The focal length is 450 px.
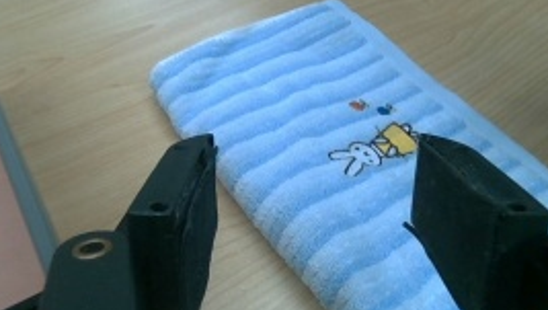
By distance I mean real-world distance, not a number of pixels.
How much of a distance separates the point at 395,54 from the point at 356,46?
2.7cm

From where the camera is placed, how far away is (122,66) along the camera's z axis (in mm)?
307

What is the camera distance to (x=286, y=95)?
0.268m

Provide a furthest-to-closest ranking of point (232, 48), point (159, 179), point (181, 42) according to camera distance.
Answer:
point (181, 42), point (232, 48), point (159, 179)

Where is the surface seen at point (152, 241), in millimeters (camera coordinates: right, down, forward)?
(-19, 14, 71)

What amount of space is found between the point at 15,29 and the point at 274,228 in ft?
0.873

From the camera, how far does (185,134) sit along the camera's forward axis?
0.830 ft

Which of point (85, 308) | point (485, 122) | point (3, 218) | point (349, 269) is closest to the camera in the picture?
point (85, 308)

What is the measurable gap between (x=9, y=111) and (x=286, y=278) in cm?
20.2

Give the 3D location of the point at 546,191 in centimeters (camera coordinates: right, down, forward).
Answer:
(14.0, 1.9, 22.9)

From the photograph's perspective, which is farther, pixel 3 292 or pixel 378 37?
pixel 378 37

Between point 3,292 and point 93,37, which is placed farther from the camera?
point 93,37

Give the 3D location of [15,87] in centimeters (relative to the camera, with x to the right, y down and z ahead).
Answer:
(-17.1, -4.5, 29.0)

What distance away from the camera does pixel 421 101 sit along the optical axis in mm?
273

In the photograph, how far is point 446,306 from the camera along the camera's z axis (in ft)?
0.613

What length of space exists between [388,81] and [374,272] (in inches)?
5.45

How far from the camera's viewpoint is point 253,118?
253 millimetres

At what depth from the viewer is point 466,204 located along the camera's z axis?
0.080m

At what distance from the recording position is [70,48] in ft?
1.048

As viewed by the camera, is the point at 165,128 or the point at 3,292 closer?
the point at 3,292

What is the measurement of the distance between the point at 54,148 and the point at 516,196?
0.247m

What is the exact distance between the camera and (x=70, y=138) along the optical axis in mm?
262

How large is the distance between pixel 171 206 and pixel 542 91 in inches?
12.18
